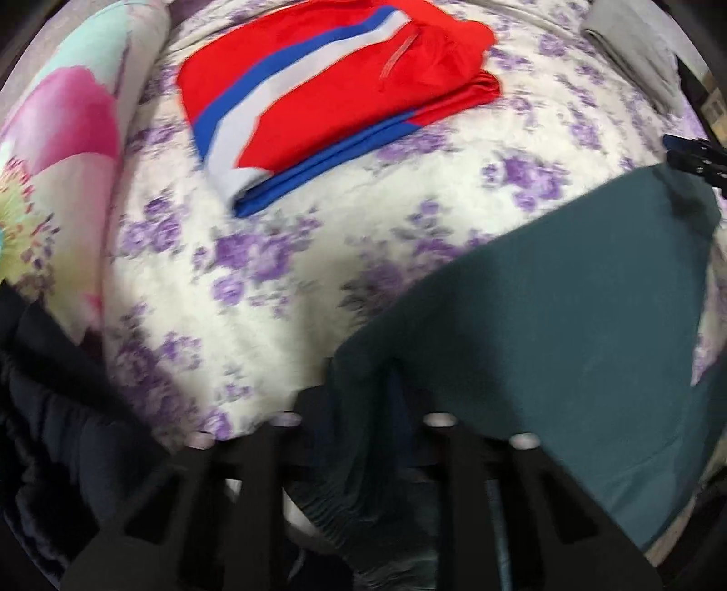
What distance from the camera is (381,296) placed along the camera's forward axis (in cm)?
11.9

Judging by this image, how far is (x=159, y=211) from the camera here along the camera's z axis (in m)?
0.124

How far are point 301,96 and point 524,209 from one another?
0.458 feet

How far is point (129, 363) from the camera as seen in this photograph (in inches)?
4.13

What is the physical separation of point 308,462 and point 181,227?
0.128 meters

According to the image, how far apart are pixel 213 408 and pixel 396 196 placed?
131 mm

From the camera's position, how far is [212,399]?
4.26 inches

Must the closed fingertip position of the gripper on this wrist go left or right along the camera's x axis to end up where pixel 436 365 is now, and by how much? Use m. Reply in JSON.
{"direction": "right", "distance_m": 0.032}

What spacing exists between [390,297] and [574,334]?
9.4 cm

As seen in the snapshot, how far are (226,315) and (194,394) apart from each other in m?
0.041

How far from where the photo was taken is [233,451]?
0.215 ft

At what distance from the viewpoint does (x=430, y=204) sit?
126mm

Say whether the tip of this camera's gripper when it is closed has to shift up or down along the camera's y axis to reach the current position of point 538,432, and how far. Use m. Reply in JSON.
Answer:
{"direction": "down", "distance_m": 0.029}

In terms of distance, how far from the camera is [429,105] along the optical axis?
0.439ft

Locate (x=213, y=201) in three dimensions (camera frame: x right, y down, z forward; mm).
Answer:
(-77, -50, 125)

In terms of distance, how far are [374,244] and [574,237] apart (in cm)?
11.1

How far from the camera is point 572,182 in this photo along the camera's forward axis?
13.1cm

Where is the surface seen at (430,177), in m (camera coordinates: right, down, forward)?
(0.035, -0.061, 0.129)

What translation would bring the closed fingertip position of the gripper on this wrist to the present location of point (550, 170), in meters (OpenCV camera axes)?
(0.118, -0.114, 0.001)

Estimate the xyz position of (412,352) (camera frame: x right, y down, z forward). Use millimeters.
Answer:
(21, 22, 113)

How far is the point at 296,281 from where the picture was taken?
119mm

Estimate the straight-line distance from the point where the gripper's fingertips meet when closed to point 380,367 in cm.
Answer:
2.3
